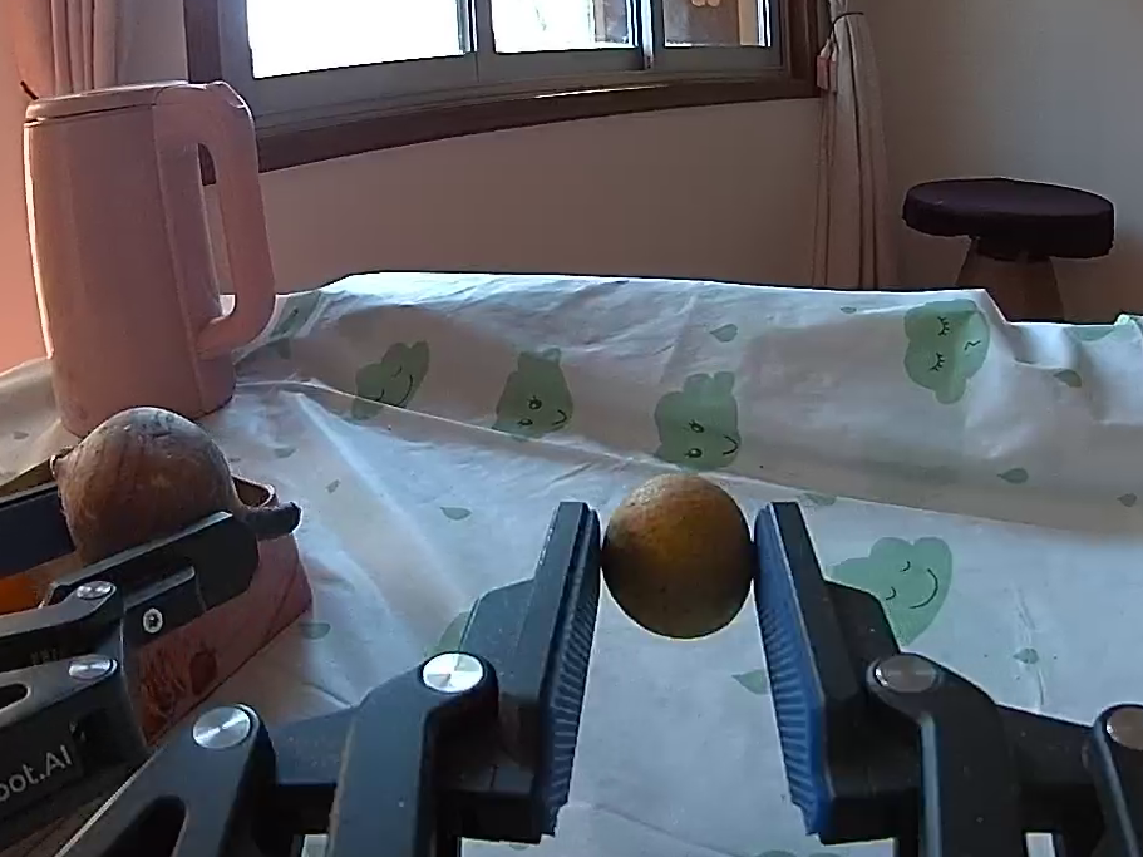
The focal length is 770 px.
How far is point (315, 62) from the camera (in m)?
1.239
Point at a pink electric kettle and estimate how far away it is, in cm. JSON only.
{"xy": [133, 319], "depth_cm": 39.0}
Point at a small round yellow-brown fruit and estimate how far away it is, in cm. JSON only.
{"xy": [676, 540], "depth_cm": 11.4}
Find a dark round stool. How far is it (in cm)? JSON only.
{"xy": [1019, 223], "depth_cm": 179.6}
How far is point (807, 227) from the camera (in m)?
2.385
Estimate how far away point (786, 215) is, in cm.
228.3
